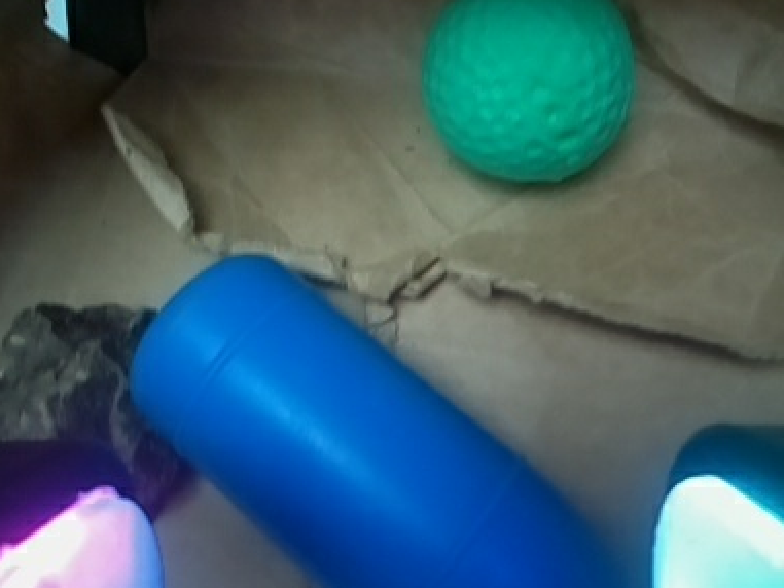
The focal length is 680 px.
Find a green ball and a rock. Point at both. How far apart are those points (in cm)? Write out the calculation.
Green ball: pixel (527, 72), depth ≈ 11.4 cm
Rock: pixel (62, 373), depth ≈ 10.5 cm
Difference in the image plane ≈ 8.9 cm
Depth difference = 11.4 - 10.5 = 0.9 cm
Total distance = √(difference in the image plane² + depth difference²) = √(8.9² + 0.9²) = 8.9 cm
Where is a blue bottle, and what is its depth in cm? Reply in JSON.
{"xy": [381, 508], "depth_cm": 9.1}
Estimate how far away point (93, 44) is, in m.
0.15
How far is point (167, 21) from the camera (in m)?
0.15
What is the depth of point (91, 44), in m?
0.15
